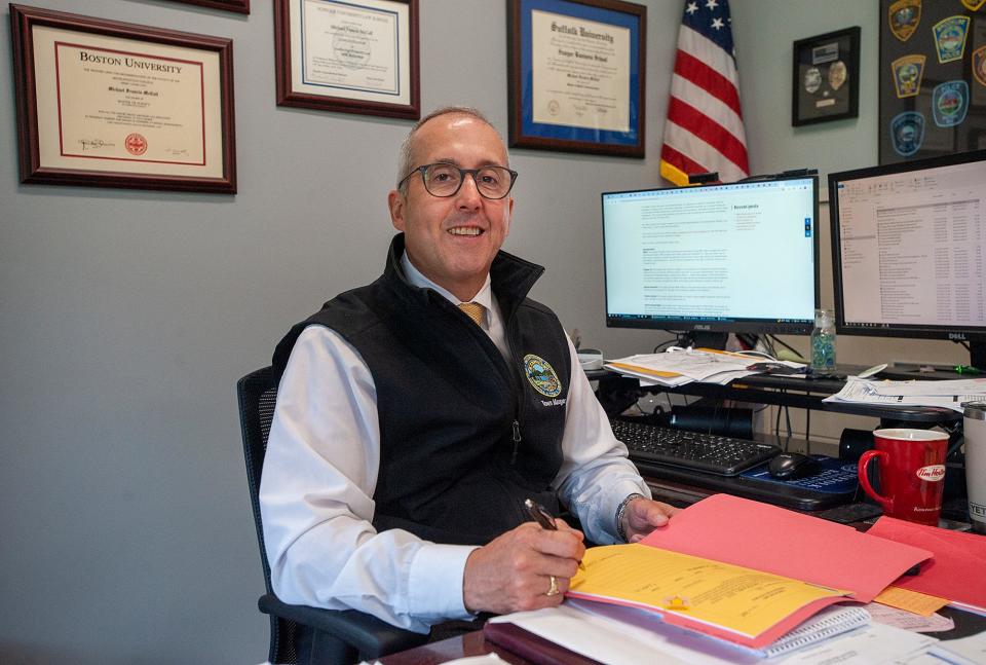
Prompt: From the camera, how far is the red folder seen at x=783, y=553? Answer in metres.
Response: around 1.25 meters

Prompt: Taking 2.7 meters as the threshold, is the black eyeglasses seen at x=456, y=177 beyond it from the camera? Answer yes or no.
Response: no

Prompt: is the spiral notebook seen at x=818, y=629 further away than 2 meters from cam
Answer yes or no.
Response: no

Prompt: Check which of the black keyboard seen at x=690, y=448 and the computer monitor seen at x=713, y=258 is farther from the camera.
Response: the computer monitor

Prompt: How much distance lies between the black eyeglasses seen at x=456, y=177 and the spiral notebook seen at x=818, y=629, point to point? Answer in metres.
Response: around 0.76 meters

Prompt: What's the distance to the spot at x=892, y=213 from the camera position? Answer in metres.
Response: around 1.85 meters

Prompt: Give an estimate of the distance between the black keyboard seen at x=690, y=448 and the red folder seen at x=783, y=553. Answer in metres.
Response: around 0.50 meters

Prompt: How far into the scene is the spot at x=496, y=70, counting from the camera? Answer in metres.
Response: around 2.32 meters

